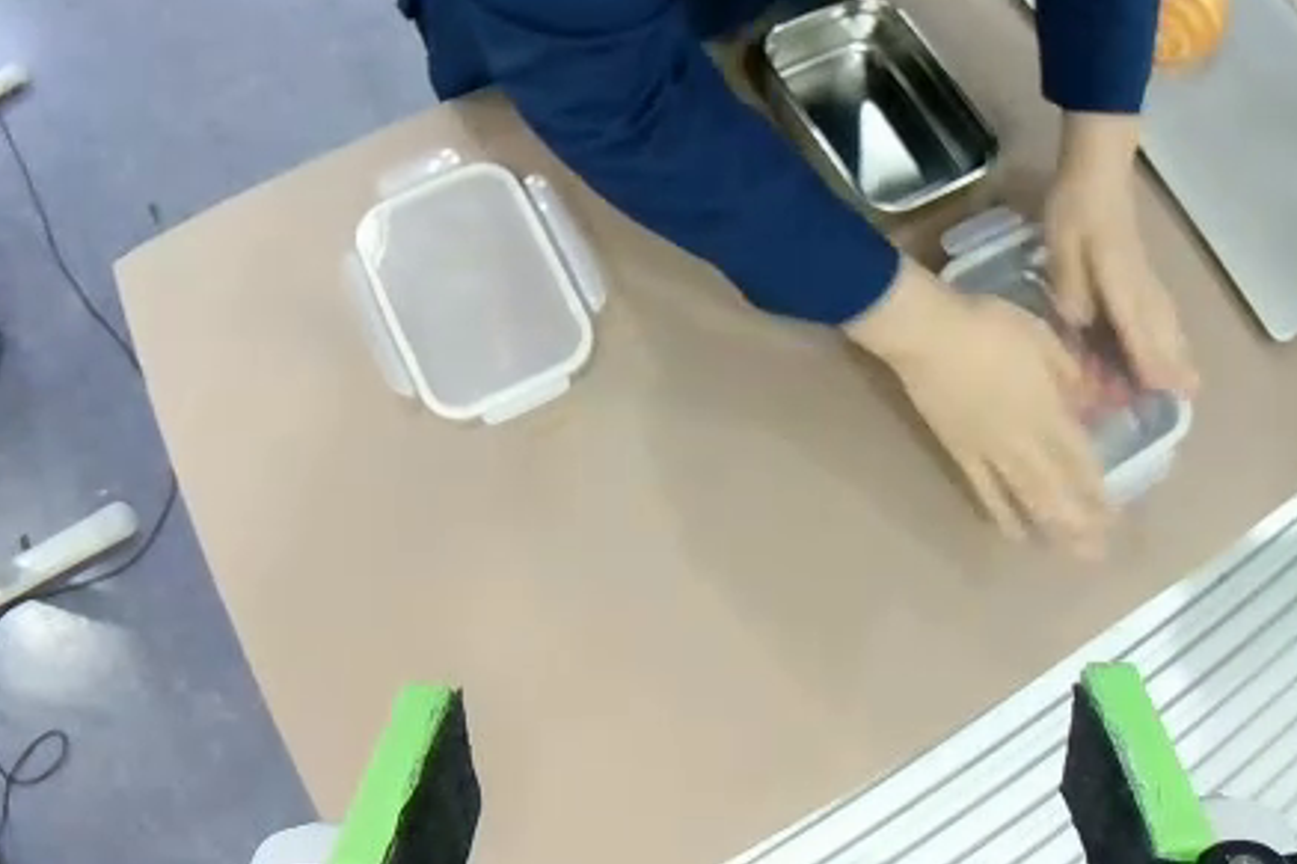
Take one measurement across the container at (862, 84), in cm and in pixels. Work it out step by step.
Actual size ≈ 18.4 cm
Opposite edges: (805, 15), (942, 198)
Apparent size = √((942 - 805)² + (198 - 15)²) = 229 px
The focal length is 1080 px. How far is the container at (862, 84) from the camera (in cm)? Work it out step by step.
Depth = focal length × actual size / apparent size = 1080 × 18.4 / 229 = 86.8 cm
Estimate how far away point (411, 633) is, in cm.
67.3
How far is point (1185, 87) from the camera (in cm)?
91.0
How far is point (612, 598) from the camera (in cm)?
69.8
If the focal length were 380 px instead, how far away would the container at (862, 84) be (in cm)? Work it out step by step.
Depth = focal length × actual size / apparent size = 380 × 18.4 / 229 = 30.5 cm
